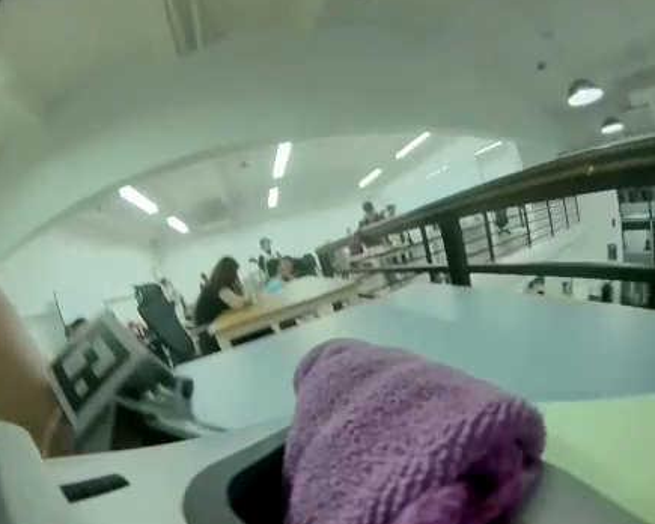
- What is the depth value of point 475,333 (mm)?
- 336 mm
- What is the depth value of point 435,213 (mm)?
- 726 mm
- What is the depth value of point 238,145 (mm)?
- 2104 mm
- What is the depth value of point 246,289 (mm)?
- 1480 mm
- What is the depth value of point 470,351 (mm)?
- 289 mm
- What is the depth value of point 527,333 (mm)?
- 278 mm
